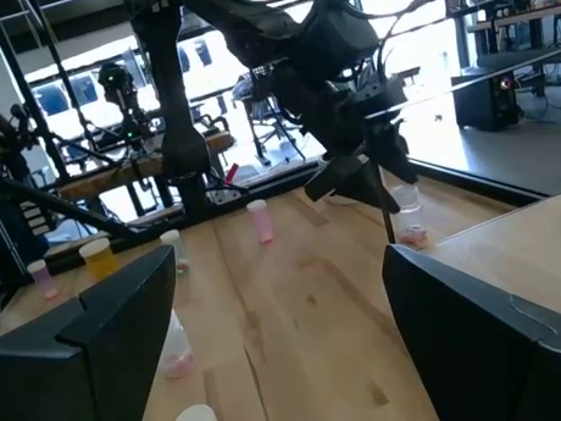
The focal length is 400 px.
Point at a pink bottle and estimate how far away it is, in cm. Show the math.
Location: (257, 206)
Edges: (255, 202), (270, 240)
Apparent size = √((270 − 255)² + (240 − 202)²) = 41 px
Actual size ≈ 5.9 cm
Depth = focal length × actual size / apparent size = 400 × 5.9 / 41 = 57.6 cm
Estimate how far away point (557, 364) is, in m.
0.06
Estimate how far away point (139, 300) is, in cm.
7.8
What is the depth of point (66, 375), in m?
0.05
